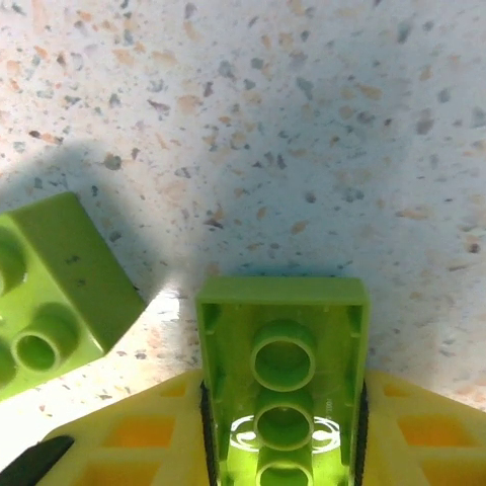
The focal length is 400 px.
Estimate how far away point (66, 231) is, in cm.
7.8
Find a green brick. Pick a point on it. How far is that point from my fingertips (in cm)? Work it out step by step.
Where the fingertips would meet: at (285, 394), depth ~ 9.3 cm
Green brick: at (284, 338), depth ~ 7.3 cm
Forward = object depth - fingertip depth = 7.3 - 9.3 = -2.0 cm
Right of the fingertips ~ -0.1 cm
Down from the fingertips ~ -1.8 cm
Total distance = sqrt(forward**2 + right**2 + down**2) = sqrt((-2.0)**2 + (-0.1)**2 + (-1.8)**2) = 2.7 cm
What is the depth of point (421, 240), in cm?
8.1
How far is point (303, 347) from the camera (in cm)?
7.4
